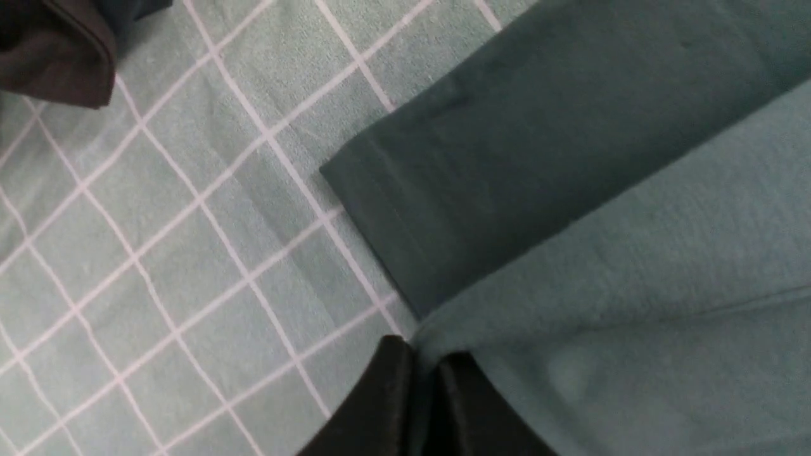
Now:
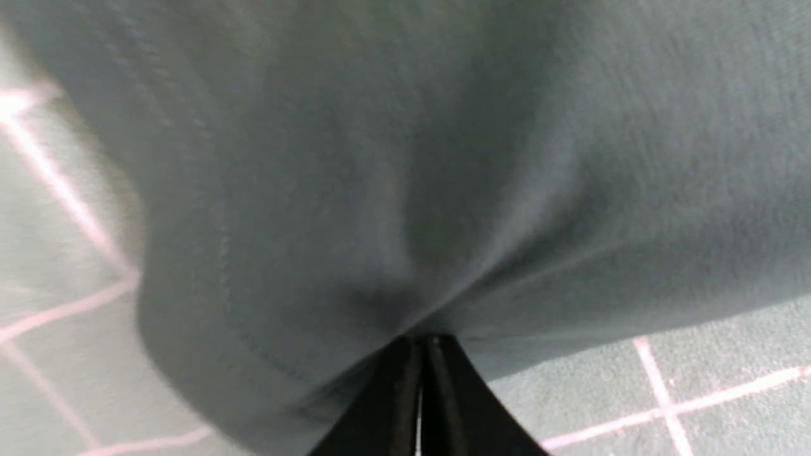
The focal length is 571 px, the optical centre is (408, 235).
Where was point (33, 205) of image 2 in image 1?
out of view
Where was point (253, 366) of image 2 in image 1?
out of view
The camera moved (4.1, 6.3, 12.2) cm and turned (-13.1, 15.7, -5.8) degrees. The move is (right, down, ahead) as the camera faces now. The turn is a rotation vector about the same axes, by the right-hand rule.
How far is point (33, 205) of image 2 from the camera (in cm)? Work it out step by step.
In image 1: out of view, so can't triangulate
Estimated depth ≈ 11.7 cm
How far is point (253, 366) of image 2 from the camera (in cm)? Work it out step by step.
In image 1: out of view, so can't triangulate
Estimated depth ≈ 12.7 cm
